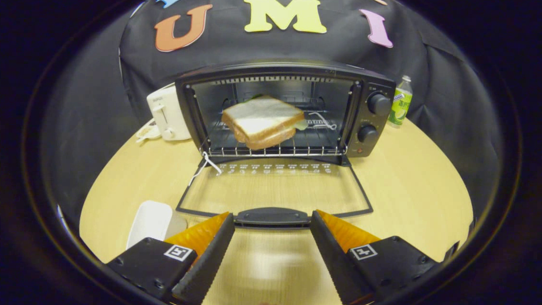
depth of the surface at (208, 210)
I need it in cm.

20.2 centimeters

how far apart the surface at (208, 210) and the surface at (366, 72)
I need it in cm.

33.1 centimeters

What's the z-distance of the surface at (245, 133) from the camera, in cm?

21.9 centimeters

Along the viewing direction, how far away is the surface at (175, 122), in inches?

12.7 inches

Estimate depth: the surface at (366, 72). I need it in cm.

17.0 centimeters

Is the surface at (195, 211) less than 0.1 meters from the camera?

no

